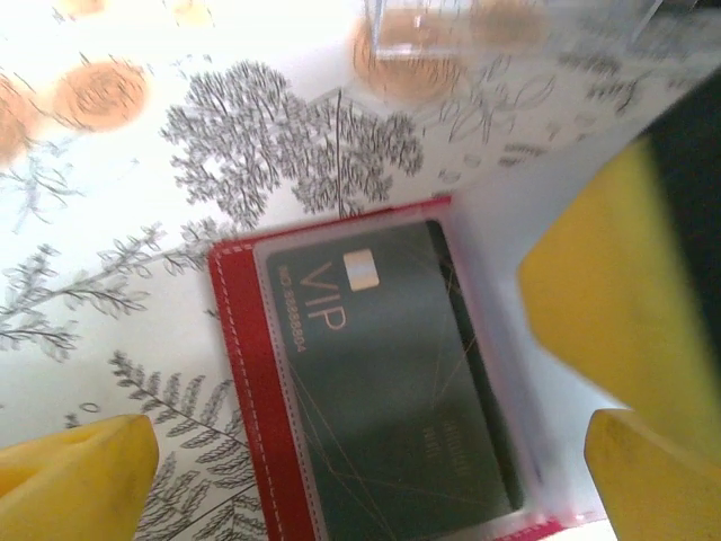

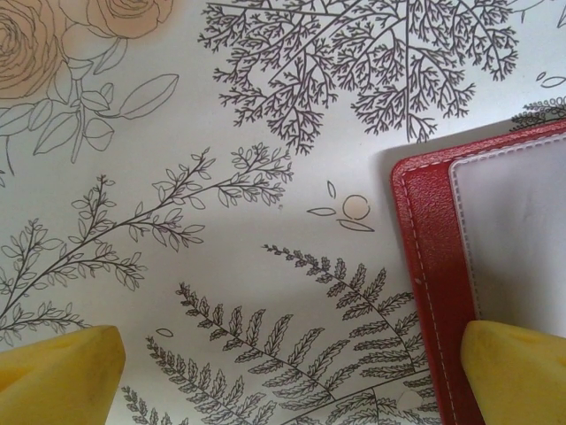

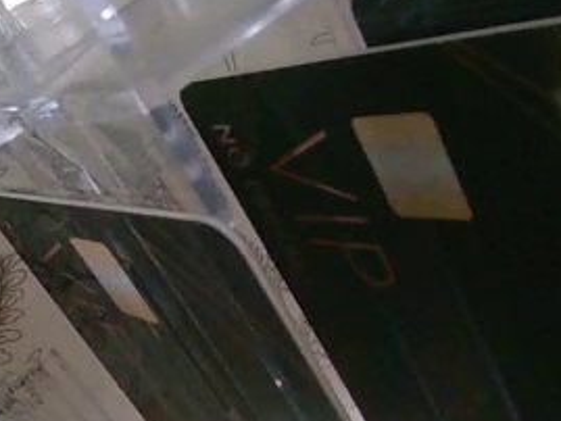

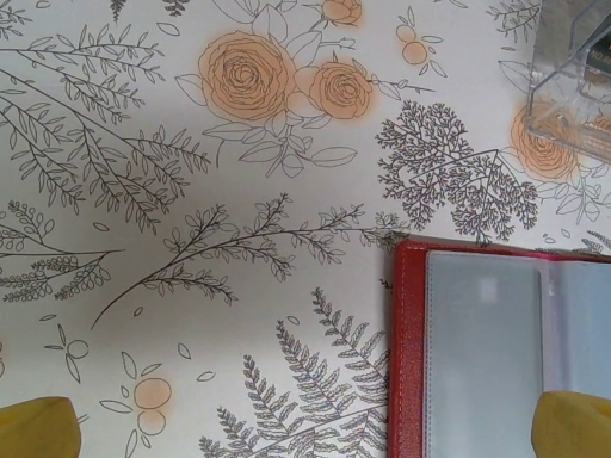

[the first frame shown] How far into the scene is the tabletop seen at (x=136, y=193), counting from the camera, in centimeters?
13.8
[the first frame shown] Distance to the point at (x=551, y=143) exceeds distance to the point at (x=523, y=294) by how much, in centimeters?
7.8
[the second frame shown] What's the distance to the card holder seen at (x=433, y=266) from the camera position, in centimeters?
9.3
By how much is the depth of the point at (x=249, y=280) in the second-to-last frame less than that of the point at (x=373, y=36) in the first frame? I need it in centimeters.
9.8
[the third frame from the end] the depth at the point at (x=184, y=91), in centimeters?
9.9
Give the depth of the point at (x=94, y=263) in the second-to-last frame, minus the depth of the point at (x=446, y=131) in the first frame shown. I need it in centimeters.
-6.9
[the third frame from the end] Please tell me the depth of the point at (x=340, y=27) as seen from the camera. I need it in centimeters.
9.5
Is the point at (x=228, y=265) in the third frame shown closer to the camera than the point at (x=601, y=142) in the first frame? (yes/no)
Yes.
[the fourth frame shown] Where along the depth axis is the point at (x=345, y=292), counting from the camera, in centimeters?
18.9
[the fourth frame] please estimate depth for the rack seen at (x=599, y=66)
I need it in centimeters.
21.0
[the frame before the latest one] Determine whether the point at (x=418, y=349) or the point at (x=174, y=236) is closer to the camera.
point at (x=174, y=236)
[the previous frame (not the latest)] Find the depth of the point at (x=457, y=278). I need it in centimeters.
7.8
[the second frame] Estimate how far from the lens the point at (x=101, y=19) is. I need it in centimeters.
10.0
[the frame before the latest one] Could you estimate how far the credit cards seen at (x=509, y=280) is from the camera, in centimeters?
7.5
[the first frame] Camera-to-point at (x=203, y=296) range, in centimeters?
13.2
